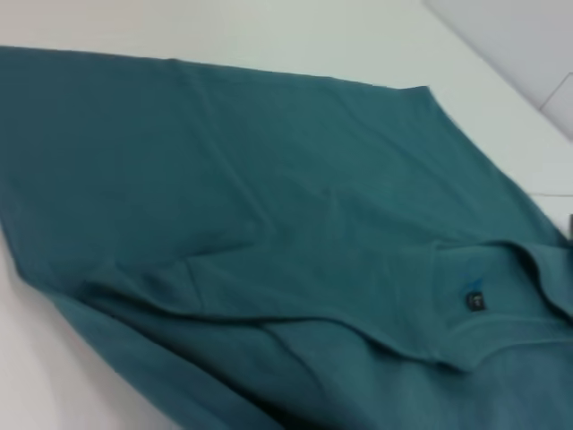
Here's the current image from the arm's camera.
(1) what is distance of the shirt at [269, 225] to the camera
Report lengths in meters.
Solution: approx. 0.376 meters
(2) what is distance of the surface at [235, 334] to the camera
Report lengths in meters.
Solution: approx. 0.294 meters
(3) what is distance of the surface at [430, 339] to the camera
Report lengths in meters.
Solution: approx. 0.362 meters
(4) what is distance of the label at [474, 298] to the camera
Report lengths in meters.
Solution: approx. 0.418 meters
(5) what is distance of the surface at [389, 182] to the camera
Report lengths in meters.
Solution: approx. 0.496 meters
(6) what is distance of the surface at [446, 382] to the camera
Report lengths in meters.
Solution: approx. 0.340 meters
